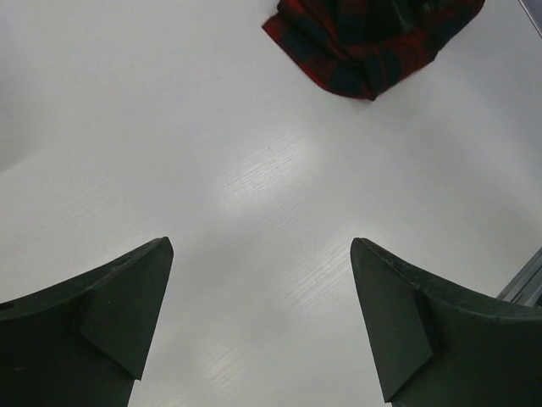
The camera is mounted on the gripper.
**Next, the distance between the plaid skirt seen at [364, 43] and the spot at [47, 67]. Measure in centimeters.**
36.3 centimeters

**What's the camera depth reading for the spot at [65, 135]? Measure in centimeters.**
32.8 centimeters

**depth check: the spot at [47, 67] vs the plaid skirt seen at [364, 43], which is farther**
The plaid skirt seen at [364, 43]

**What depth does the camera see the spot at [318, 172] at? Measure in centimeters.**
40.2 centimeters

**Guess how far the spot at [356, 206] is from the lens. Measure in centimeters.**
40.9 centimeters

